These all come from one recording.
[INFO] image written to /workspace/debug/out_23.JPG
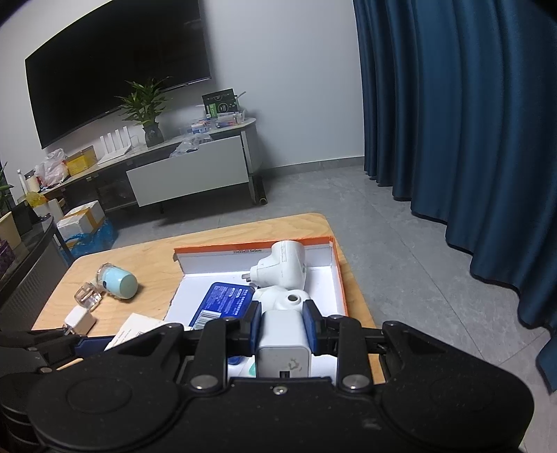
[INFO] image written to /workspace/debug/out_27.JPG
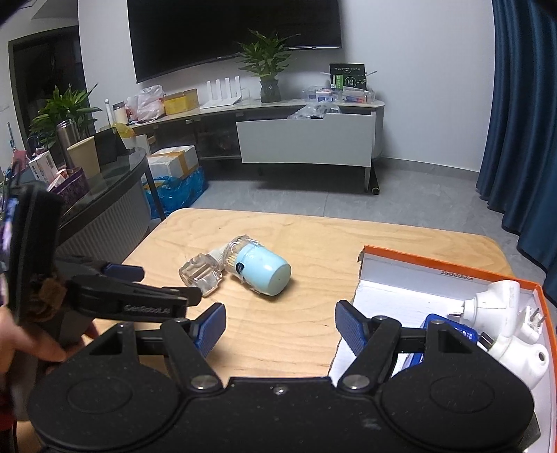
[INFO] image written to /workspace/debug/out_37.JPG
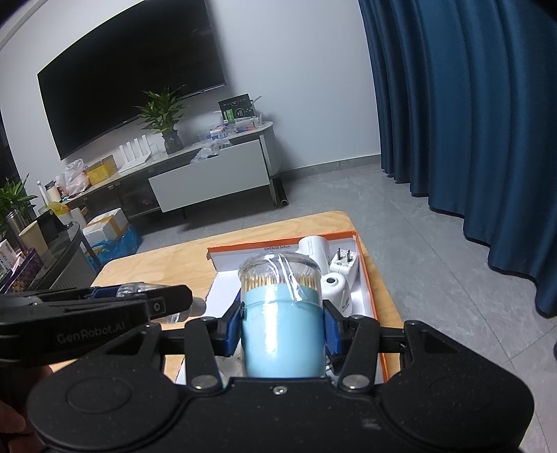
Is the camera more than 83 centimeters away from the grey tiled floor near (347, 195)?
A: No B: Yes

B

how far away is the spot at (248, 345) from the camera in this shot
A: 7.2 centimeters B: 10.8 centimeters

B

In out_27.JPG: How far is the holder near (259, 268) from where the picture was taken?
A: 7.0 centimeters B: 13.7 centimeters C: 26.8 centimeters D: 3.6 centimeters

C

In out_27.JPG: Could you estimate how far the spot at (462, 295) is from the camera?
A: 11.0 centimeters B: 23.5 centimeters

B

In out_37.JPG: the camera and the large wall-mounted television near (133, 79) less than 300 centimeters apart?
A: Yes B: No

A

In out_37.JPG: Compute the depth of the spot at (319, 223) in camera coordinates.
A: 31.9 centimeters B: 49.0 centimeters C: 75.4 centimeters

B

